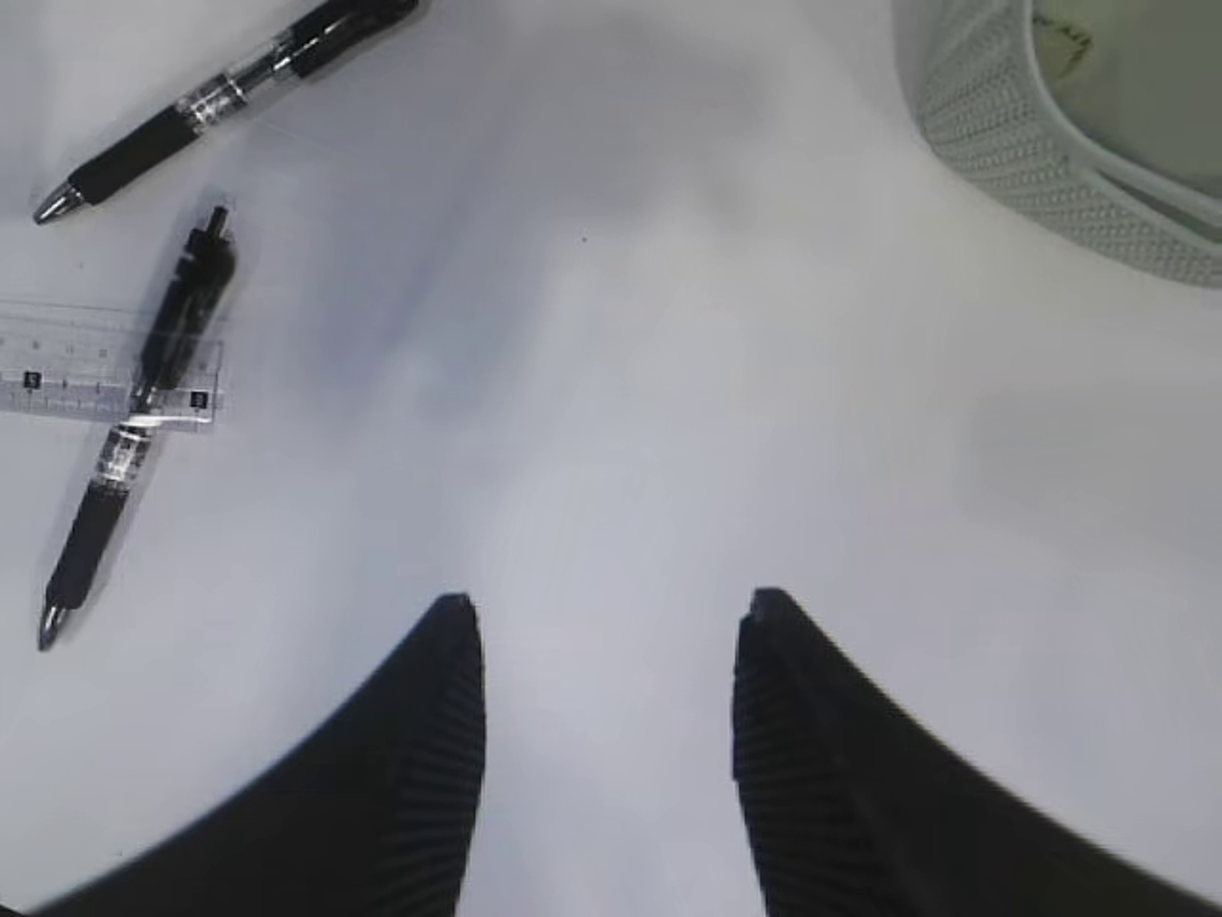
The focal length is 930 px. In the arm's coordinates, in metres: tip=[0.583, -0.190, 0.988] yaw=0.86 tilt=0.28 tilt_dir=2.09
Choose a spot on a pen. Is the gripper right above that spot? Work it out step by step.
Pen: pixel (205, 266)
Where the gripper would land: (540, 403)
Error right in the picture ~ -0.102 m
Error up in the picture ~ 0.045 m
Picture right, in the arm's axes = (cos(yaw), sin(yaw)) = (cos(0.86), sin(0.86)) = (0.652, 0.758)
Picture up, in the arm's axes = (-sin(yaw), cos(yaw)) = (-0.758, 0.652)
Move = error right * picture right + error up * picture up = -0.102 * (0.652, 0.758) + 0.045 * (-0.758, 0.652) = (-0.101, -0.048) m
Target = tip + move = (0.583, -0.190) + (-0.101, -0.048) = (0.482, -0.238) m
Length of the move = sqrt((-0.101)**2 + (-0.048)**2) = 0.112 m
Lined up (within 0.02 m)? 0.112 >= 0.02, so no
